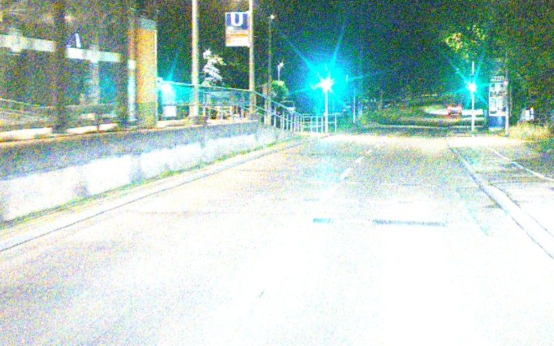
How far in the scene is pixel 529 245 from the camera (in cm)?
1230

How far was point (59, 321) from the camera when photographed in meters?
7.95

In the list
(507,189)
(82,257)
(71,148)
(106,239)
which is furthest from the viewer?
(507,189)

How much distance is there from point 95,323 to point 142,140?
11721 mm

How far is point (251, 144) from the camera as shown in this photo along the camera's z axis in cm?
3306

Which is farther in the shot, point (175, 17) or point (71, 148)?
point (175, 17)

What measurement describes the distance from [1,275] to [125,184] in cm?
854

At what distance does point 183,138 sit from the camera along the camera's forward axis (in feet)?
75.1

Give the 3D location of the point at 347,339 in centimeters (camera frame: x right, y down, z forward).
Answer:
(47, 106, 726)

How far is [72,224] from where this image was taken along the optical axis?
545 inches

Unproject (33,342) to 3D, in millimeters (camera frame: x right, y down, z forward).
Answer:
(-1560, 1034, 7259)

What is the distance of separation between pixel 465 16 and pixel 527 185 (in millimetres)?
59512

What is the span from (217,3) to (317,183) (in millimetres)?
50133

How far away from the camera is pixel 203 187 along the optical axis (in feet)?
67.6

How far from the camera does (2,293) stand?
9.17m

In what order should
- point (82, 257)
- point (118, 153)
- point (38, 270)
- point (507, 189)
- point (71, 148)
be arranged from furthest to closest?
point (507, 189) > point (118, 153) > point (71, 148) > point (82, 257) > point (38, 270)

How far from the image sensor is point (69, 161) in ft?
50.2

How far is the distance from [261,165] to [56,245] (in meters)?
15.7

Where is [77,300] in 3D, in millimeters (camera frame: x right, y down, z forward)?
(-1550, 945, 8795)

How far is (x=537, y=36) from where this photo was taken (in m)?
35.0

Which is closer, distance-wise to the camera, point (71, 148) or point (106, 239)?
point (106, 239)

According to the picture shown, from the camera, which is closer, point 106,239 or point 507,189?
point 106,239

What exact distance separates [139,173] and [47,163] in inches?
211
